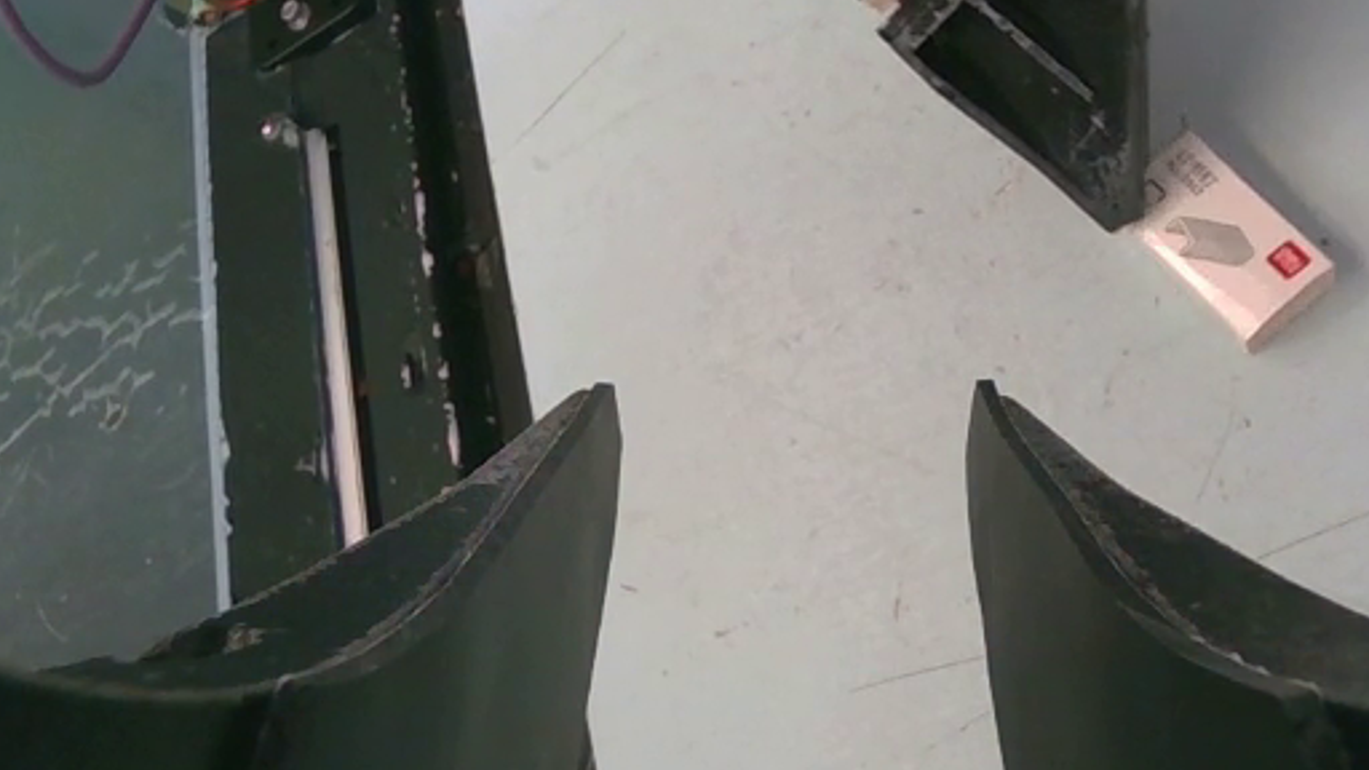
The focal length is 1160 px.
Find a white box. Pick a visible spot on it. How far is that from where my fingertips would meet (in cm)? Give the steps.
Where the fingertips would meet: at (788, 420), depth ≈ 14.9 cm
White box: at (1236, 249), depth ≈ 30.4 cm
Forward = object depth - fingertip depth = 30.4 - 14.9 = 15.5 cm
Right of the fingertips ≈ 11.6 cm
Down from the fingertips ≈ -2.7 cm
Distance = √(forward² + right² + down²) = √(15.5² + 11.6² + (-2.7)²) = 19.5 cm
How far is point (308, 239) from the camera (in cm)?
49.2
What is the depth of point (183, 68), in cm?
57.3
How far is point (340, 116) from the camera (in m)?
0.51
